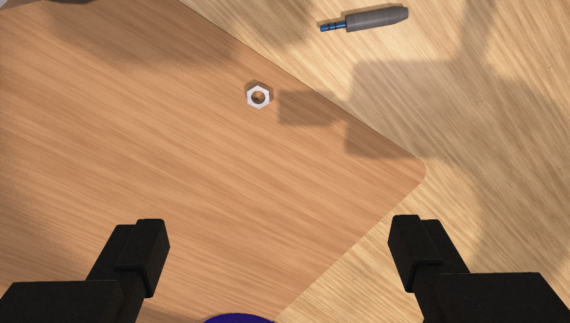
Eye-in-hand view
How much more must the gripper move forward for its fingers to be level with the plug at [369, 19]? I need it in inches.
4.5 inches
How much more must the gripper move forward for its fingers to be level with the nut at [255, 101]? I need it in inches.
4.7 inches
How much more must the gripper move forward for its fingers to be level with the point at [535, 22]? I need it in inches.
4.7 inches
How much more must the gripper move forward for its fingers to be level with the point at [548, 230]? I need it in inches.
4.7 inches
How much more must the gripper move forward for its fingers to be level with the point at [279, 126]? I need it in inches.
4.8 inches
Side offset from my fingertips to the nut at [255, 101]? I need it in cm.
left by 1.4 centimetres
